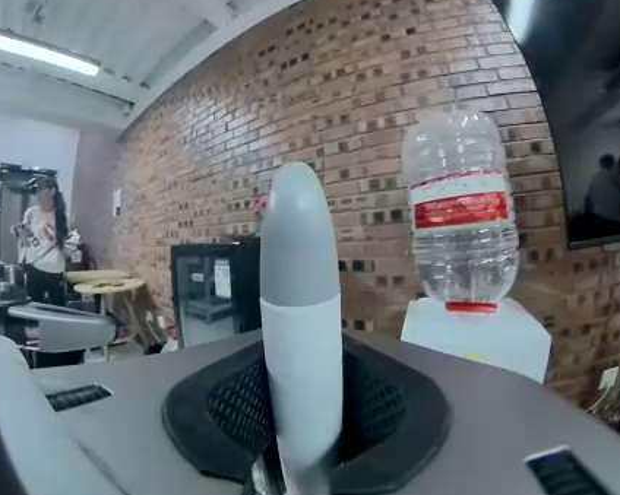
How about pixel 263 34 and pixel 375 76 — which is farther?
pixel 263 34

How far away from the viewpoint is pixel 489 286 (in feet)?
1.289

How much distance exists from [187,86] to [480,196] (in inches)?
83.63

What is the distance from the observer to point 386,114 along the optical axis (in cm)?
76.9

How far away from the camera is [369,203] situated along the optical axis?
0.844 meters

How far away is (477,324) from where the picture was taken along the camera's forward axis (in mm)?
402

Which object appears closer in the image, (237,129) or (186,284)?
(186,284)

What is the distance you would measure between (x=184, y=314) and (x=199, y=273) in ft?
0.664

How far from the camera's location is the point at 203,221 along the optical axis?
4.371 ft

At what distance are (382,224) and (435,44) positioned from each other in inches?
32.48

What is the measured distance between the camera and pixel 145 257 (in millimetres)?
1809

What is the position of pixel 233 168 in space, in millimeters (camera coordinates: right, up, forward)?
(-445, 444, 1181)

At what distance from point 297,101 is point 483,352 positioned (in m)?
1.178

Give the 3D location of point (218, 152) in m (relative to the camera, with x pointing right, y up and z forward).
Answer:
(-0.574, 0.575, 1.237)

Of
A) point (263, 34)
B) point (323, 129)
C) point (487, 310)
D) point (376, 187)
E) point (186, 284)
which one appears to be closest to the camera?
point (487, 310)

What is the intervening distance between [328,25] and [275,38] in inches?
14.37

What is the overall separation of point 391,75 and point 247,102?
823 millimetres

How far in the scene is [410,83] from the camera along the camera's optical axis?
2.317ft

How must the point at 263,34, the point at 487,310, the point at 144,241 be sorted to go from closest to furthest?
the point at 487,310, the point at 263,34, the point at 144,241

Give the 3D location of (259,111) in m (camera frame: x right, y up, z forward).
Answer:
(-0.286, 0.744, 1.068)

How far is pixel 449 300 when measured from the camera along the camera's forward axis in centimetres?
44.9

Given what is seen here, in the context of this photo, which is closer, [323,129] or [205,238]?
[323,129]

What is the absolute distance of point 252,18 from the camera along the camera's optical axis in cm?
107.6
